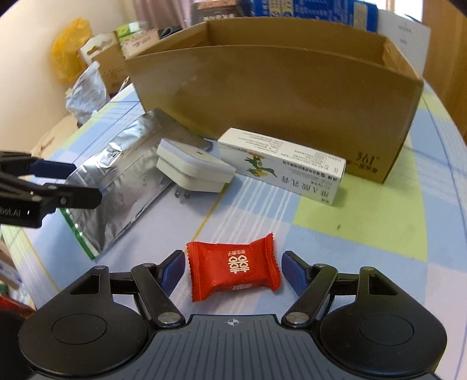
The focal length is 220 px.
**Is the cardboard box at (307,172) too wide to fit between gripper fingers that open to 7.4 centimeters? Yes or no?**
No

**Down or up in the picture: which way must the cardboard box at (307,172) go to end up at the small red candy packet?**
Down

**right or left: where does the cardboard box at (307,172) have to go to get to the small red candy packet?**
Left

